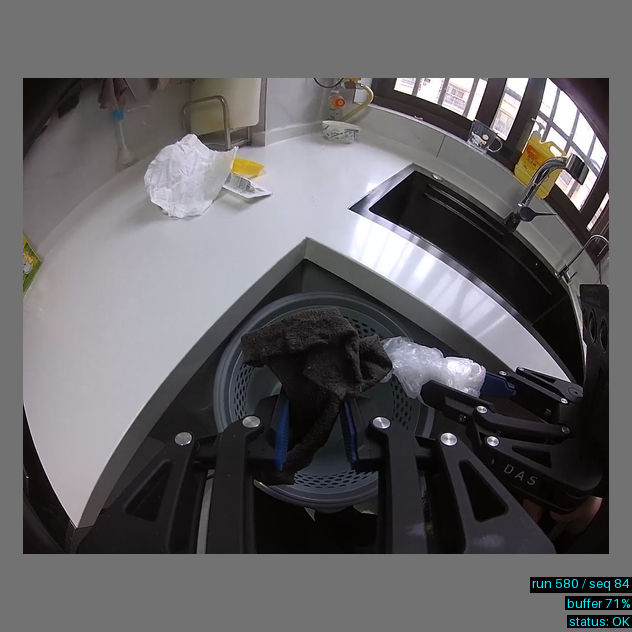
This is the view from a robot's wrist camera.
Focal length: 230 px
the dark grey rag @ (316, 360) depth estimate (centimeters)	9.6
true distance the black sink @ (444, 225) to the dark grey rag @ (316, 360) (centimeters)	64.7
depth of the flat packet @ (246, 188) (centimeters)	27.6
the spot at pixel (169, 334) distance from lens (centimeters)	17.6
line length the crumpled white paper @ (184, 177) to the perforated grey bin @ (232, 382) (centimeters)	33.1
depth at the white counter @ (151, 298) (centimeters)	19.1
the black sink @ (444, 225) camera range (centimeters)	53.0
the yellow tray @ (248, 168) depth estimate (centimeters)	30.7
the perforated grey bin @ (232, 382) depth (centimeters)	24.6
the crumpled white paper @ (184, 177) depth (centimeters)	26.3
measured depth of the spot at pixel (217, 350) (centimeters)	24.0
